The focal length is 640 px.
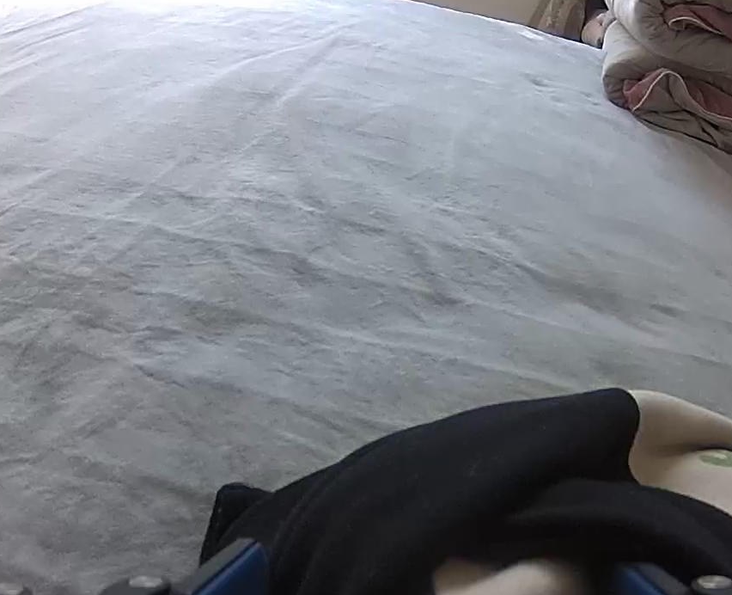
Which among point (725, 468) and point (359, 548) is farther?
point (725, 468)

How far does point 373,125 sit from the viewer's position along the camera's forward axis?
0.60 m

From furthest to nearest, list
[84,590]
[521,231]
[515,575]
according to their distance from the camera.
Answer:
[521,231]
[84,590]
[515,575]

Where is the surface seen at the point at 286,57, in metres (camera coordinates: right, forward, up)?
(-0.101, 0.756, 0.299)

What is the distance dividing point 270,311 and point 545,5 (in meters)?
2.21

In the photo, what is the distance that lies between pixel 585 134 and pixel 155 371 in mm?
600

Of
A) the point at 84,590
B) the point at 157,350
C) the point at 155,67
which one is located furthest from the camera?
the point at 155,67

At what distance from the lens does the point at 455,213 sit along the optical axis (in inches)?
18.66

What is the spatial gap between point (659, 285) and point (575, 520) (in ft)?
1.19

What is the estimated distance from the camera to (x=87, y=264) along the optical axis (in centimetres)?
34.8

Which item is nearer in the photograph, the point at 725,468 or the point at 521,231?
the point at 725,468

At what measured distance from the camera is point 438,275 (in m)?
0.40

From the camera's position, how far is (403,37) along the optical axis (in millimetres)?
953

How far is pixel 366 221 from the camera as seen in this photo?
43.7 cm

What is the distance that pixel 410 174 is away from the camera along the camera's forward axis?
521mm

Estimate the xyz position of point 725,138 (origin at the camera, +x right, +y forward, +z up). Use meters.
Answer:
(0.529, 0.841, 0.260)

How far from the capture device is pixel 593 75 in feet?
3.42

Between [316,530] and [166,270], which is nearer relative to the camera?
[316,530]

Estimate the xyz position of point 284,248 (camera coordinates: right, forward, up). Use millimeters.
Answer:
(-50, 391, 30)

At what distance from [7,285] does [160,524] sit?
0.18 meters

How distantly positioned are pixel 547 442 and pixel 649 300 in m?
0.31

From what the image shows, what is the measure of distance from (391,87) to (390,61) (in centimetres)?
11.9

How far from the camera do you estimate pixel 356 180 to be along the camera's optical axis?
0.49m
